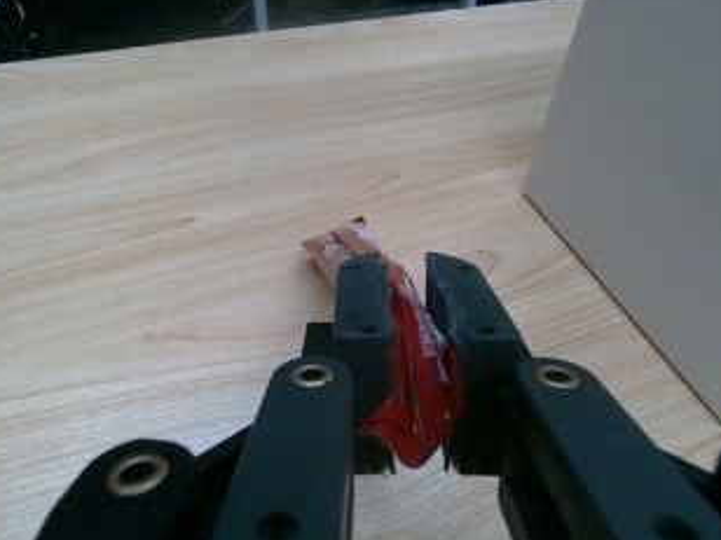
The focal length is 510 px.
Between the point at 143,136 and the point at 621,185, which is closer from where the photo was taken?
the point at 621,185

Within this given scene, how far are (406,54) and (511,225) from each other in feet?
0.539

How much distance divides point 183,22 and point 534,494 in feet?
5.477

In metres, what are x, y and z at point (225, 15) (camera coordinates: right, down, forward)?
(-0.415, -0.786, 1.552)

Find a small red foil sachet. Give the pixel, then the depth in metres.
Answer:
(413,365), 0.088 metres

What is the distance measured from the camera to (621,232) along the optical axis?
0.189 meters

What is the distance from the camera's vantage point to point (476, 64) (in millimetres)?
327

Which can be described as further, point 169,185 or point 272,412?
point 169,185

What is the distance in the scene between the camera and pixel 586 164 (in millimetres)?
197

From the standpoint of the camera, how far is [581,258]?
0.212 metres

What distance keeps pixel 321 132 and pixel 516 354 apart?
215 mm

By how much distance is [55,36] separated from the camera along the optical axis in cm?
145.4

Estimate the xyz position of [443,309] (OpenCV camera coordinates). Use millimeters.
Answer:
(15, 7, 95)

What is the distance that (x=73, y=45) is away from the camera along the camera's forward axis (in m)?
1.538

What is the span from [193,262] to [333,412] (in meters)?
0.156

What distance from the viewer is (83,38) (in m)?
1.556

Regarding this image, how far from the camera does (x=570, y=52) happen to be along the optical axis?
0.627ft

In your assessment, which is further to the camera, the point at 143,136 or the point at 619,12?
the point at 143,136
